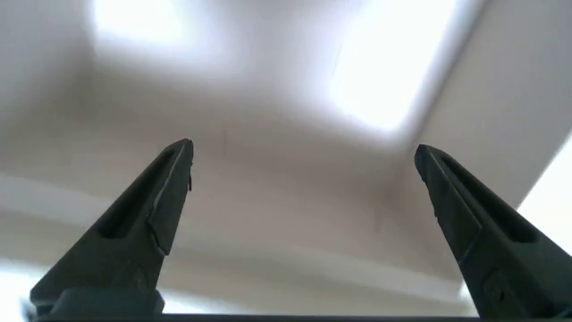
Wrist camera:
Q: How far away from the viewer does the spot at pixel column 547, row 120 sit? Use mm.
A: 177 mm.
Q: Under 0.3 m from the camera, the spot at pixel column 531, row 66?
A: Yes.
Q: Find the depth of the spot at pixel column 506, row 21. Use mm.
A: 221 mm.
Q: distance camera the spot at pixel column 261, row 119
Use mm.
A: 294 mm.
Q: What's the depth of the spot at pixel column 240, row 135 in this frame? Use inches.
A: 11.8 in.
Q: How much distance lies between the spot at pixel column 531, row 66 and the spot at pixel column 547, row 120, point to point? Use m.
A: 0.043 m.
